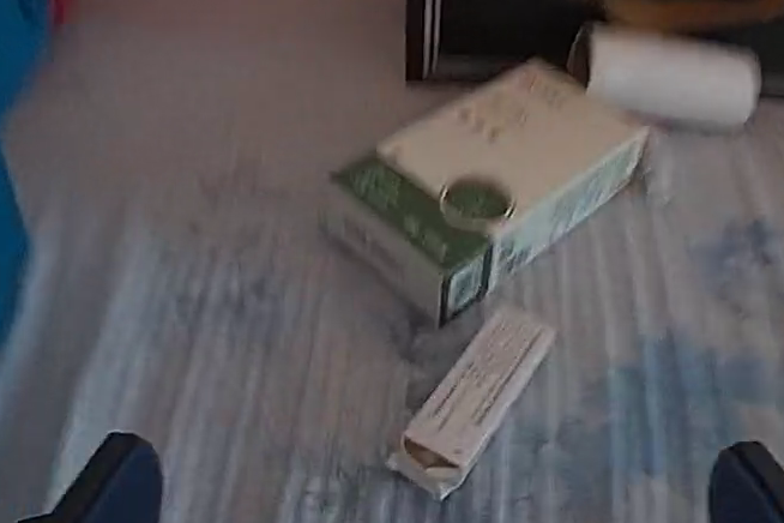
Before I do anything, I need to know how wide the slim white packet near x=476, y=398 is. Answer: ~1.0 inches
Find the distance between the green-and-white carton near x=492, y=198 and the slim white packet near x=476, y=398. Answer: ~3.3 inches
